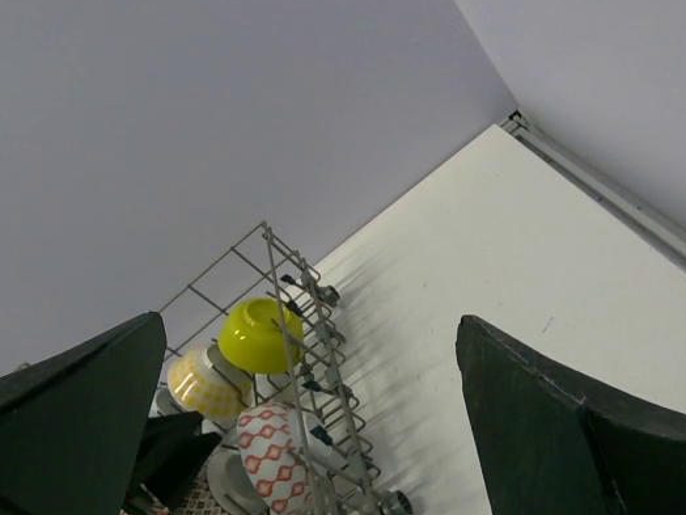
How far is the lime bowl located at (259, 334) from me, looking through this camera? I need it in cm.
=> 64 cm
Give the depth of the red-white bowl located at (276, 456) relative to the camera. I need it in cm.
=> 47 cm
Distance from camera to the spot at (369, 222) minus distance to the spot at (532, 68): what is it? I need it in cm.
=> 23 cm
